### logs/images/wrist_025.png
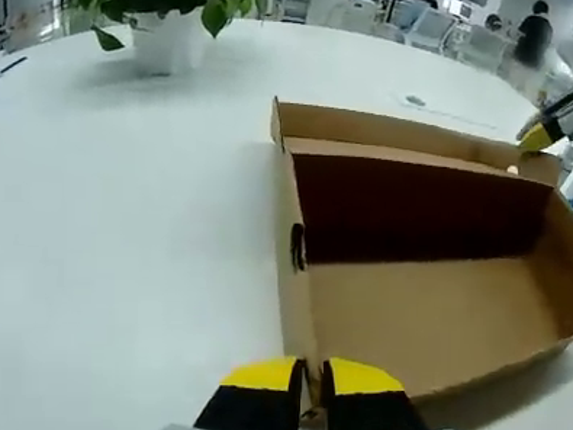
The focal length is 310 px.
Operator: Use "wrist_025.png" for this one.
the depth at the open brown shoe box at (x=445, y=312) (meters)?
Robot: Estimated at 0.212 metres.
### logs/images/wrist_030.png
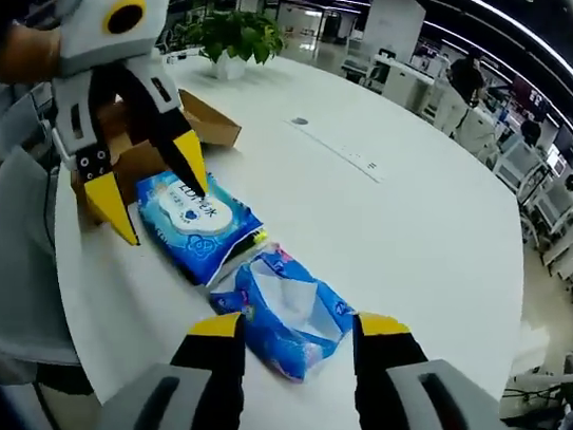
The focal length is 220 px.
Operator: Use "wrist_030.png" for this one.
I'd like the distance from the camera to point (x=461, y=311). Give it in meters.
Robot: About 0.240 metres from the camera.
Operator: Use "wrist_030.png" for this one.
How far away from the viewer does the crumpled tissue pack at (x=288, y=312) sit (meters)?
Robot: Depth: 0.170 metres.
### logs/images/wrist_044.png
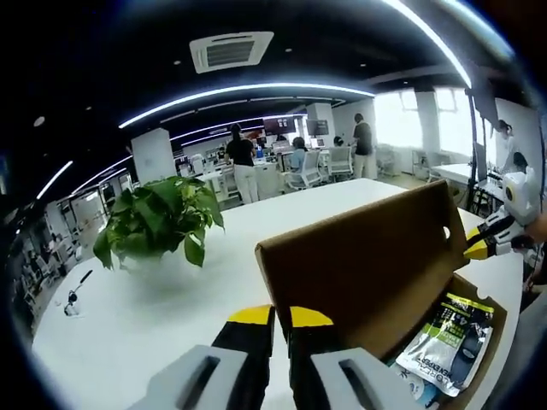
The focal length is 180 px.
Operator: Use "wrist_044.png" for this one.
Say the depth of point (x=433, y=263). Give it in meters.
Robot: 0.194 metres or so.
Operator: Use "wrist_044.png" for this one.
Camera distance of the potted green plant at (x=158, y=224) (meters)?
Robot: It's about 0.280 metres away.
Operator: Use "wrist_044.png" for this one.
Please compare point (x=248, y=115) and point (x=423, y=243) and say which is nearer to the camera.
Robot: Pretty sure it's point (x=423, y=243).
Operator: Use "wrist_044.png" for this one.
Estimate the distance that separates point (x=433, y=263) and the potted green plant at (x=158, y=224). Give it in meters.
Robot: Estimated: 0.470 metres.
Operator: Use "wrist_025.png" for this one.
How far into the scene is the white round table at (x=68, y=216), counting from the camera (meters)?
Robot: Maybe 0.253 metres.
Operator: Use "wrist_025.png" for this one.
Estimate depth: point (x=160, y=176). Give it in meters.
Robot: I'd say 0.305 metres.
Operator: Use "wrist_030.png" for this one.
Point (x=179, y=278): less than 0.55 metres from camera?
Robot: Yes.
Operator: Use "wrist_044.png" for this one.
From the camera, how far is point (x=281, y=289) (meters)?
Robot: 0.111 metres.
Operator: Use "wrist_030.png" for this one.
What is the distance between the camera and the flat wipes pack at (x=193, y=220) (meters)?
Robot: Depth: 0.243 metres.
